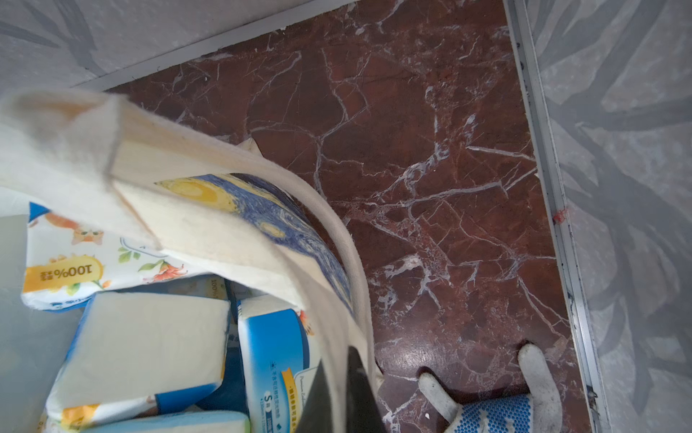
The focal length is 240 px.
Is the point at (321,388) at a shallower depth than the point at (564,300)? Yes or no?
Yes

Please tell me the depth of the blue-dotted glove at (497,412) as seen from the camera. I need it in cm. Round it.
31

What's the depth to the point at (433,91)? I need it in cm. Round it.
32

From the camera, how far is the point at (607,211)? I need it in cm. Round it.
29

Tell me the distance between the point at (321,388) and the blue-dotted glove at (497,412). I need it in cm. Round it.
36

